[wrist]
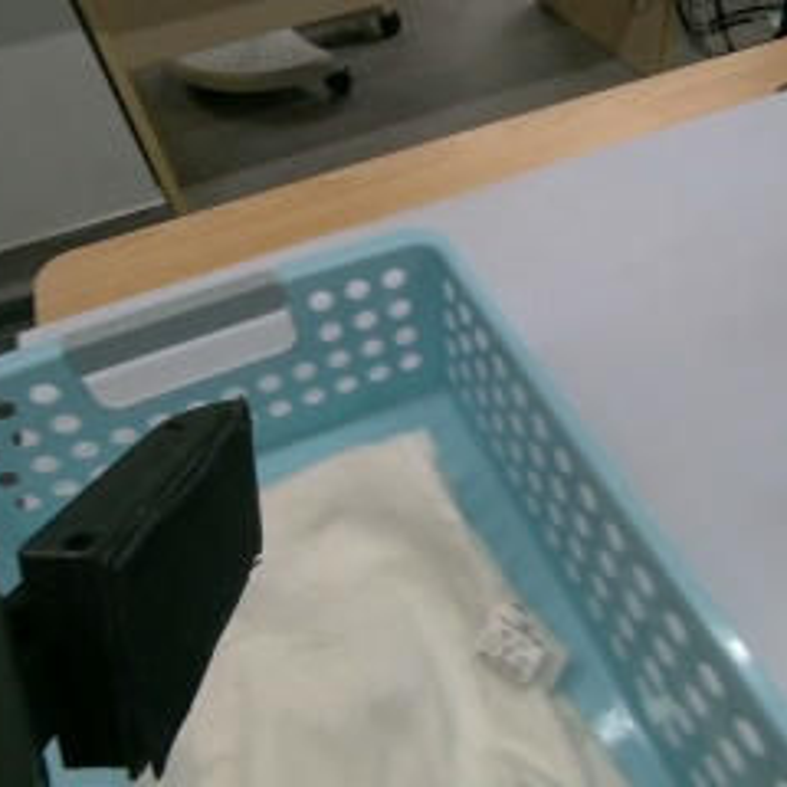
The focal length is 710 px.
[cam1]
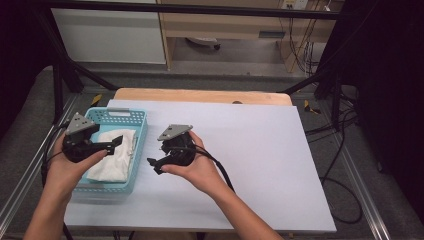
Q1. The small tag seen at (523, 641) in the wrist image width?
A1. 0.7 inches

